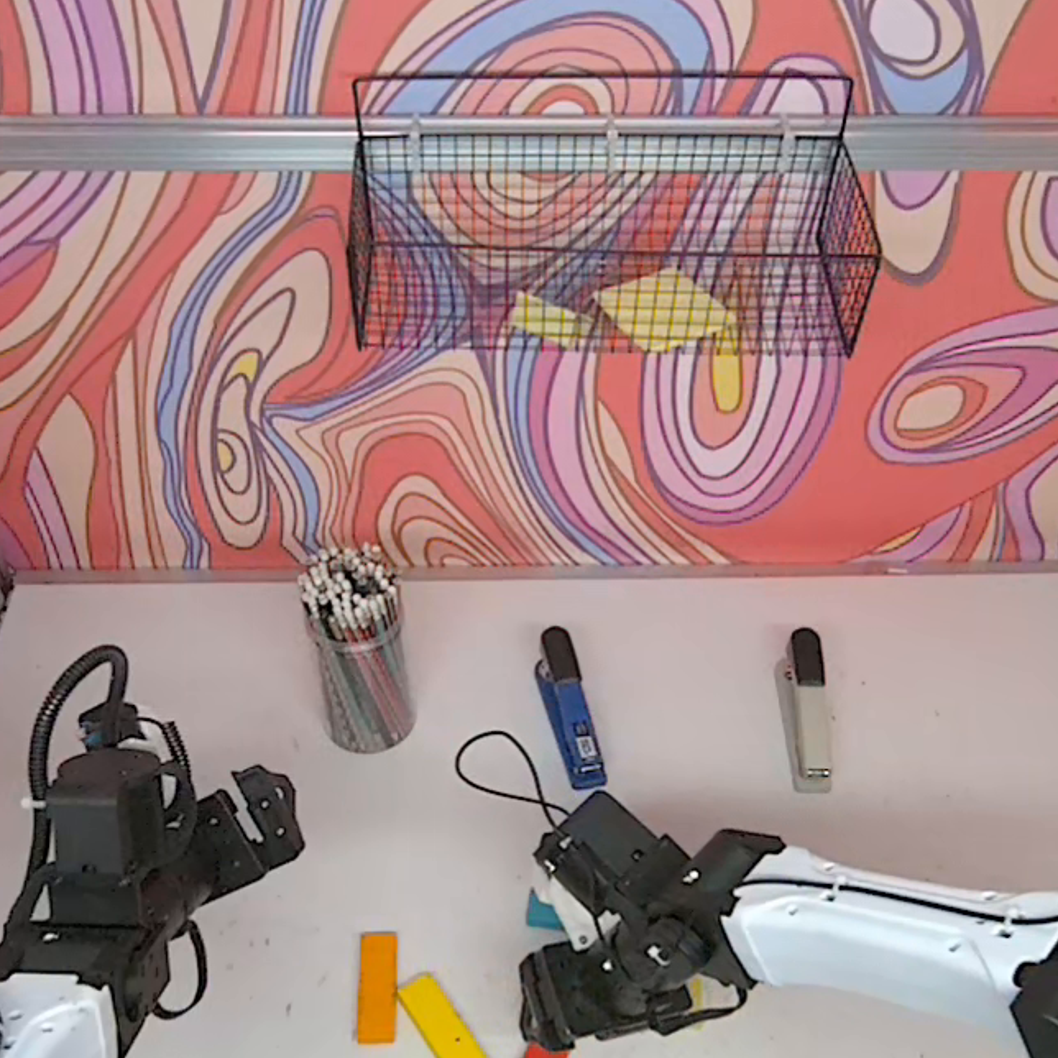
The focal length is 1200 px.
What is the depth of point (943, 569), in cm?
127.4
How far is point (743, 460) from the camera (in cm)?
117.8
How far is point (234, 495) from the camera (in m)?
1.197
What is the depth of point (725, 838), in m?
0.708
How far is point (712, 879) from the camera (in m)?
0.682
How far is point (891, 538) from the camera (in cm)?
125.2
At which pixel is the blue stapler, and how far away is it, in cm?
(561, 671), 109.3 cm
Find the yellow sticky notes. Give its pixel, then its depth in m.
(669, 312), 0.929 m
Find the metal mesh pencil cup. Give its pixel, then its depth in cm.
(354, 598), 95.7 cm
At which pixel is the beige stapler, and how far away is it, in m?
(799, 679), 1.088 m
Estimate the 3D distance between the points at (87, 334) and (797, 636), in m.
0.689
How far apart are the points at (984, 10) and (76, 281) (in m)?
0.742
